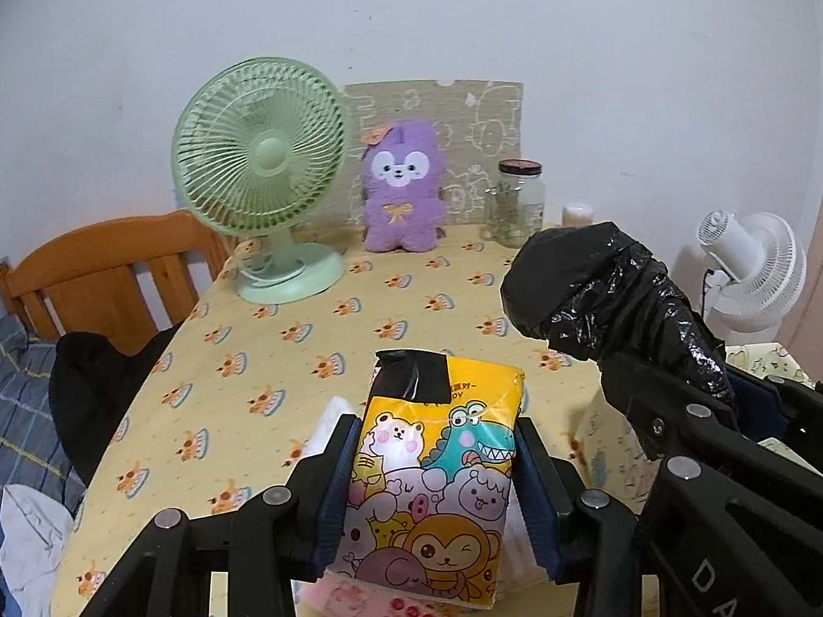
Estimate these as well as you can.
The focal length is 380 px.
Input: Real-world size check: the purple plush toy or the yellow cartoon tissue pack, which is smaller?
Output: yellow cartoon tissue pack
Input: Ignoring horizontal offset, is the purple plush toy down or up from the yellow cartoon tissue pack in the frame?
Output: up
Input: The green desk fan is fixed in place; which horizontal direction should the purple plush toy be shifted to reach it?
Output: left
Input: Should the yellow cartoon tissue pack go down or up in the frame in order to reach the green desk fan?
Output: up
Input: Toward which side of the frame must the green desk fan be moved to get to the yellow cartoon tissue pack? Say left or right.
Output: right
Input: to bring the yellow cartoon tissue pack to the purple plush toy, closer to camera or farther from camera?
Output: farther
